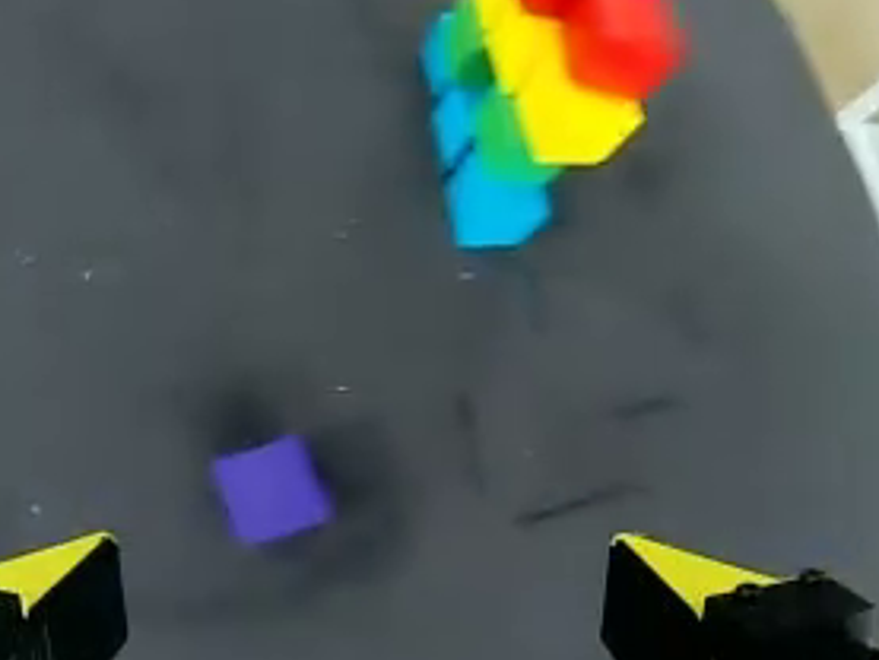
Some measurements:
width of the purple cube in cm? 3.1 centimetres.
